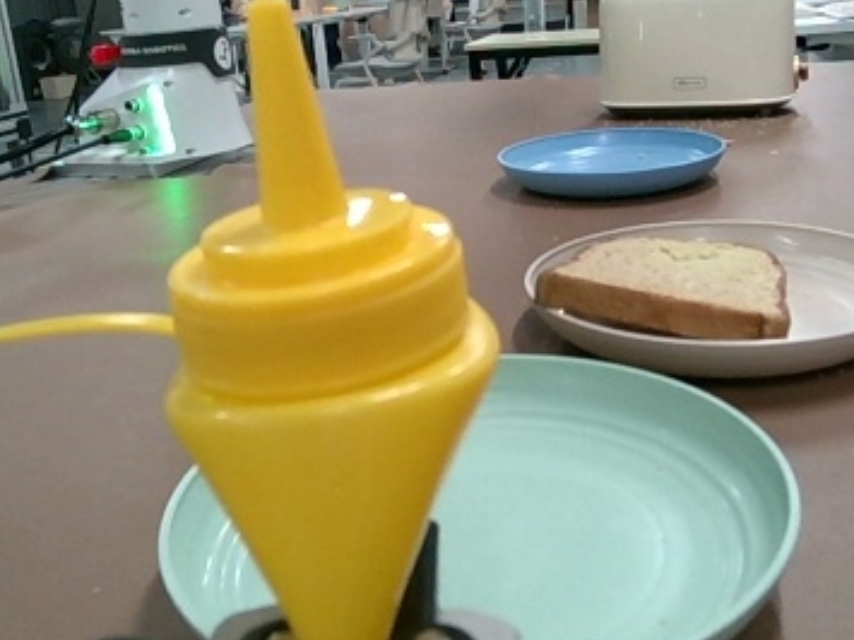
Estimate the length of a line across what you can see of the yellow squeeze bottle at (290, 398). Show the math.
Real size: about 3.5 cm
Endpoints: (181, 369), (455, 443)
Size in pixels = sqrt((455 - 181)^2 + (443 - 369)^2) = 284 px
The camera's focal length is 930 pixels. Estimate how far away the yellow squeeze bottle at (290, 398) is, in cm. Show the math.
Distance from the camera = focal length * real size / size in pixels = 930 * 3.5 / 284 = 11.5 cm
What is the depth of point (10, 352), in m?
0.517
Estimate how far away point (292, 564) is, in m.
0.113
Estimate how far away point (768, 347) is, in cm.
38.6
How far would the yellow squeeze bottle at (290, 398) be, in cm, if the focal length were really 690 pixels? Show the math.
Distance from the camera = focal length * real size / size in pixels = 690 * 3.5 / 284 = 8.5 cm
